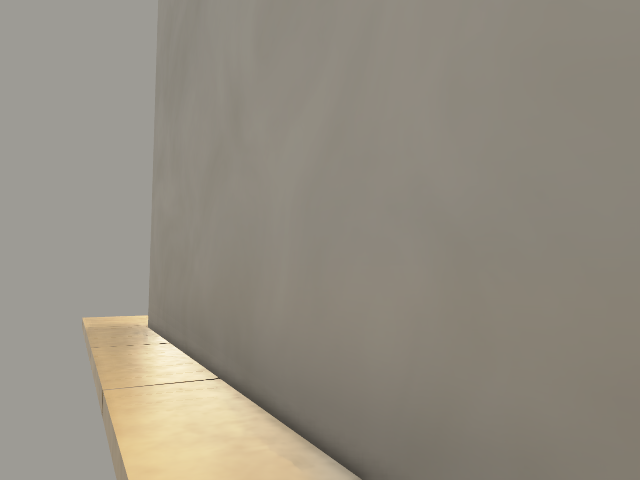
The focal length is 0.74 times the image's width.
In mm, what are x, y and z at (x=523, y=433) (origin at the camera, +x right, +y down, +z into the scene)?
(154, 147, 362)

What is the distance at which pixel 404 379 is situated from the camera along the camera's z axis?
1.610 feet

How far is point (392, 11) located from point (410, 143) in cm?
16.0

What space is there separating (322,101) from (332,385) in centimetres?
39.0

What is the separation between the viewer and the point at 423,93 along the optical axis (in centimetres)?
48.1

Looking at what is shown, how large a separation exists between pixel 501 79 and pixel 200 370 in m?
0.992

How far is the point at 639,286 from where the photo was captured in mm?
292

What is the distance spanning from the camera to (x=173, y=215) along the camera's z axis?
1635 millimetres

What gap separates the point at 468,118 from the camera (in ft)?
1.394

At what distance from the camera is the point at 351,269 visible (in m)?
0.591

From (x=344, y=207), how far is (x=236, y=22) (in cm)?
67.0

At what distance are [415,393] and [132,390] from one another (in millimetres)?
694

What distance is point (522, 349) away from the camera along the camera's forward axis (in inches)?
14.39

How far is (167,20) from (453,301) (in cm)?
188.7

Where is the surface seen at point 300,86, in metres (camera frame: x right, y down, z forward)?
(-0.030, -0.240, 0.747)

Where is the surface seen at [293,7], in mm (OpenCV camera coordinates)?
(-43, -381, 783)

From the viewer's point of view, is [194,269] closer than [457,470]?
No

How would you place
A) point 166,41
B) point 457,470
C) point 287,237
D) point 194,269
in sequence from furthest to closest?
1. point 166,41
2. point 194,269
3. point 287,237
4. point 457,470

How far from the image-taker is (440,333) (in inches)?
17.57

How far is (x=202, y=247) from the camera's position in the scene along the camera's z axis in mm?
1260

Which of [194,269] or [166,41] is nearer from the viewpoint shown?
[194,269]

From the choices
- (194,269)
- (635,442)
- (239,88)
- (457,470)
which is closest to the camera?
(635,442)

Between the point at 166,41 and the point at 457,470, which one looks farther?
the point at 166,41
